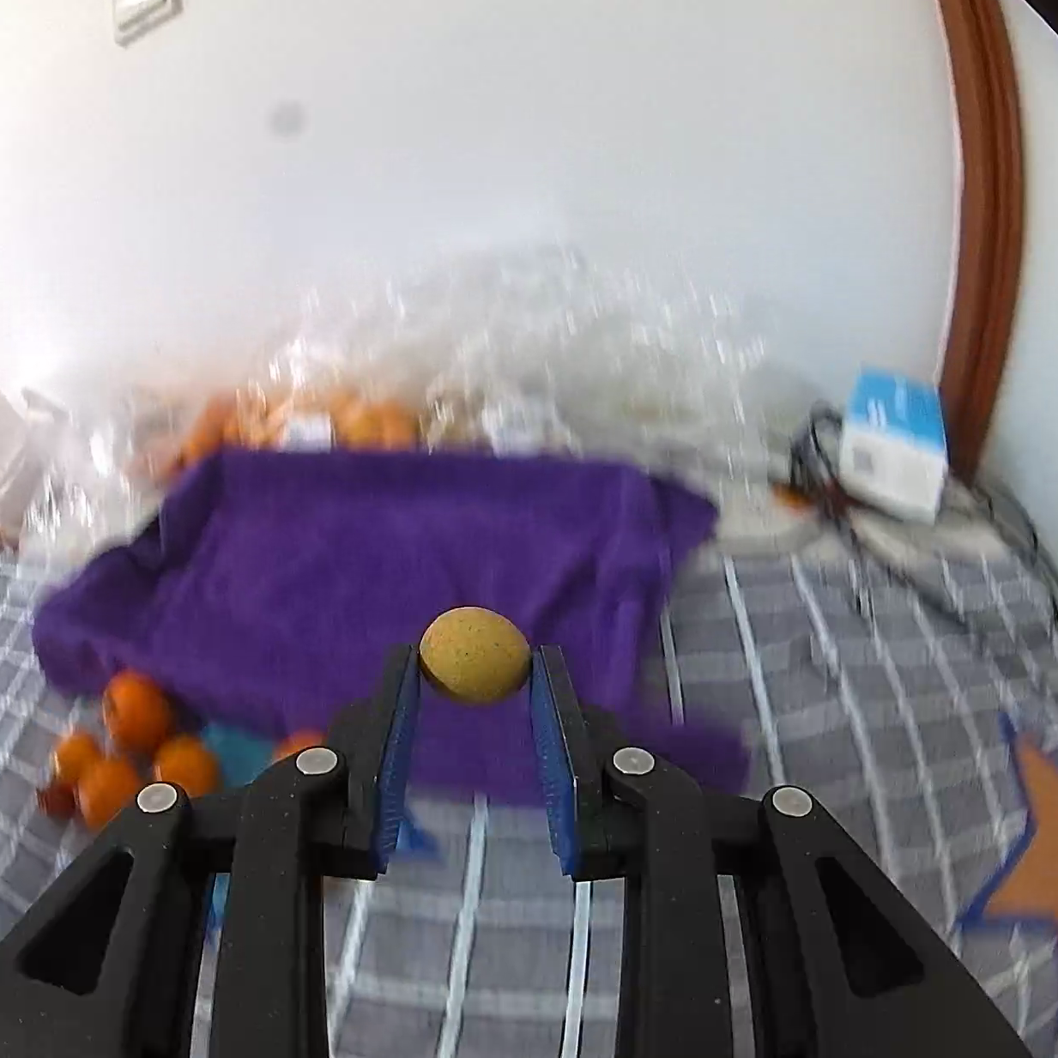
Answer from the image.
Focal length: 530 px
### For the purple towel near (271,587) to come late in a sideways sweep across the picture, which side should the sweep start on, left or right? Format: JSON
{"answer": "right"}

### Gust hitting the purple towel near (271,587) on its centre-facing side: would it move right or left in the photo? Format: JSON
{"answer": "left"}

